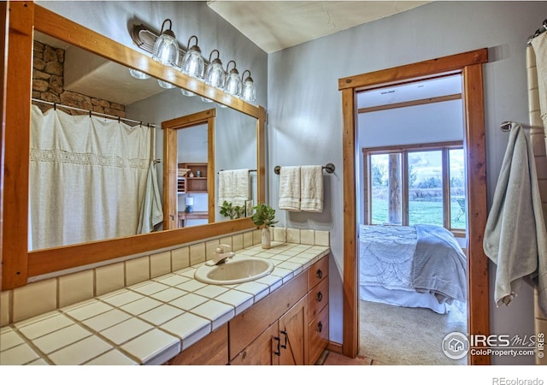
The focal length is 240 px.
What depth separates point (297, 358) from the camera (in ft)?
4.44

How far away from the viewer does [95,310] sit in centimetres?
86

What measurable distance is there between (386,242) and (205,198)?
2.11 meters

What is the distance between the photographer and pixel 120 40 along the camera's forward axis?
1.11 m

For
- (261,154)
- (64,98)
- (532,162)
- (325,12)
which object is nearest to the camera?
(64,98)

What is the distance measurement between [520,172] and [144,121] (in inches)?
75.3

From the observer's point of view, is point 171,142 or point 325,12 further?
point 325,12

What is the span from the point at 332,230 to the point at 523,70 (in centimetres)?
142

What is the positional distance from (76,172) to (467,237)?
2091mm

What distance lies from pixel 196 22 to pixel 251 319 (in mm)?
1678

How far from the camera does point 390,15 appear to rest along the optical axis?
1639mm

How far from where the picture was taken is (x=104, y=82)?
108cm

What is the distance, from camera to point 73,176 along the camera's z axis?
3.30ft

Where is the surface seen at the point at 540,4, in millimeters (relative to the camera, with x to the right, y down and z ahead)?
(1436, -1009, 1300)

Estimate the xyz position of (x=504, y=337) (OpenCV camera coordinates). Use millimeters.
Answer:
(1286, 806, 1345)

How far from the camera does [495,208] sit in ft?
4.23

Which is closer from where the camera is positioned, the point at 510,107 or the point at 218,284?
the point at 218,284

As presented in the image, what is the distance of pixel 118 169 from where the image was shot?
3.77 ft

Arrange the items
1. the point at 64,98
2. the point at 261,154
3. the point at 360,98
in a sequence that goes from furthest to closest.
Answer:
the point at 360,98
the point at 261,154
the point at 64,98

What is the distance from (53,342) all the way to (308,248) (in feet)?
4.66

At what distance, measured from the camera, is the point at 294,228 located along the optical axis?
6.50 ft

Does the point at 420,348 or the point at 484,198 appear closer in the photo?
the point at 484,198

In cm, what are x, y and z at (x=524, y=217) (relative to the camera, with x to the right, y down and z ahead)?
(124, 12, 119)
